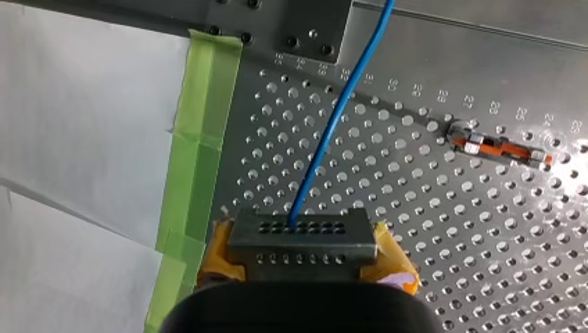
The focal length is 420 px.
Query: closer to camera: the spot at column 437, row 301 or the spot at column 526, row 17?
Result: spot at column 526, row 17
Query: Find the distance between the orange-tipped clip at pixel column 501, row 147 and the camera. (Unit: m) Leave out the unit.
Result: 0.318
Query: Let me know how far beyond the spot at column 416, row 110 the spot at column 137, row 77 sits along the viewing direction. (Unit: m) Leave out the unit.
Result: 0.056
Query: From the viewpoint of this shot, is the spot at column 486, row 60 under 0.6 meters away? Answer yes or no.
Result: Yes
